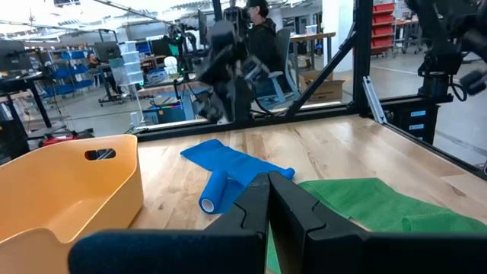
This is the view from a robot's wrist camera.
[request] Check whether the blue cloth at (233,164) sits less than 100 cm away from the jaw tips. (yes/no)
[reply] Yes.
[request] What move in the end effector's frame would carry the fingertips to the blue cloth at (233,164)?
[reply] Left: 3.5 cm, down: 17.7 cm, forward: 38.2 cm.
